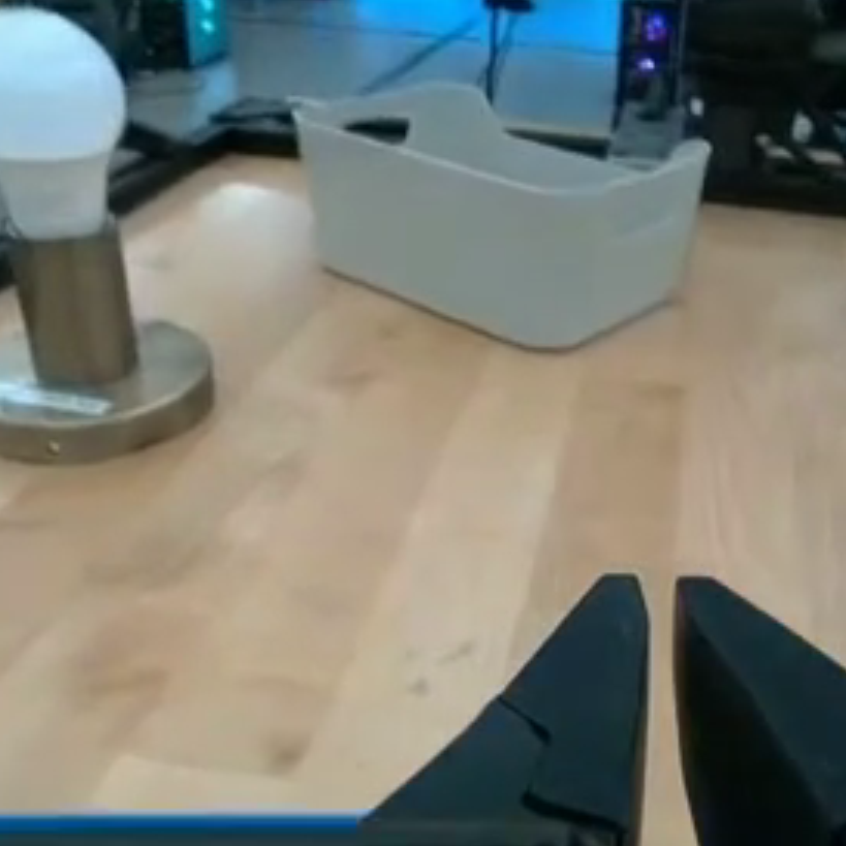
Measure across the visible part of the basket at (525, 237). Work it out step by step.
True span ~ 20.9 cm
Edge pixels: (307, 170), (687, 262)
Span in the image = sqrt((687 - 307)**2 + (262 - 170)**2) = 391 px
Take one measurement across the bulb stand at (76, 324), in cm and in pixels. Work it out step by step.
True span ~ 8.3 cm
Edge pixels: (63, 241), (97, 458)
Span in the image = sqrt((97 - 63)**2 + (458 - 241)**2) = 220 px
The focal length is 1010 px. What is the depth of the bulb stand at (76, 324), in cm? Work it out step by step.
Depth = focal length * true span / span in the image = 1010 * 8.3 / 220 = 38.1 cm
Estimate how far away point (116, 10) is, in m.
3.931
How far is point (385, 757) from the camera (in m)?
0.278
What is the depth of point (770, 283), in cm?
59.6
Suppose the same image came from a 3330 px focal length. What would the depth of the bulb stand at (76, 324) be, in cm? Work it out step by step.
Depth = focal length * true span / span in the image = 3330 * 8.3 / 220 = 125.6 cm
